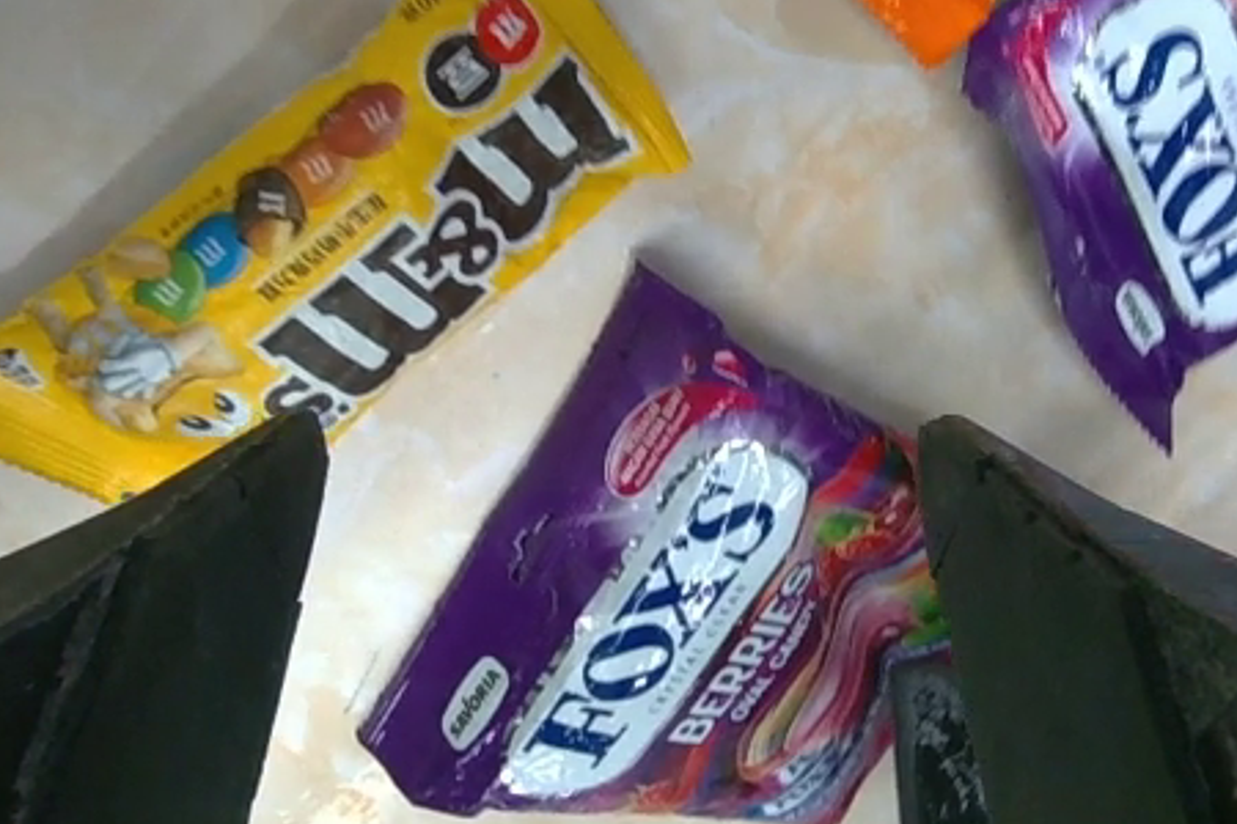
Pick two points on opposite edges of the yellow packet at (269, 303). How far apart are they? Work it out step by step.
Physical size ≈ 12.3 cm
Edges: (74, 485), (595, 3)
Size in the image = √((595 - 74)² + (485 - 3)²) = 710 px
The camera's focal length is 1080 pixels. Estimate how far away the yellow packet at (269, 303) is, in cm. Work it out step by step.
Depth = focal length · physical size / size in the image = 1080 · 12.3 / 710 = 18.7 cm
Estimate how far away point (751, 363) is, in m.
0.232
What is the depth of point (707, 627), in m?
0.246
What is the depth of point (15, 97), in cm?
16.8
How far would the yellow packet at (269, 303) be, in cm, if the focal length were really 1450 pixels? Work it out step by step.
Depth = focal length · physical size / size in the image = 1450 · 12.3 / 710 = 25.1 cm
